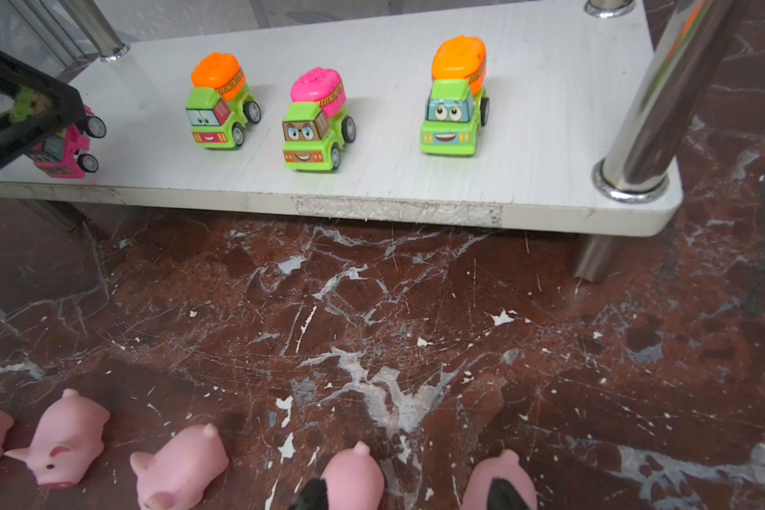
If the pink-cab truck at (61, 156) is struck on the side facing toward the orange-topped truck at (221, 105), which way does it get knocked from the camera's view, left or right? left
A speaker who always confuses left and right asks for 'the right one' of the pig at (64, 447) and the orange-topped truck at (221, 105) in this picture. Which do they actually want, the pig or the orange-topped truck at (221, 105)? the pig
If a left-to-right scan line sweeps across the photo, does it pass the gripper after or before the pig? after
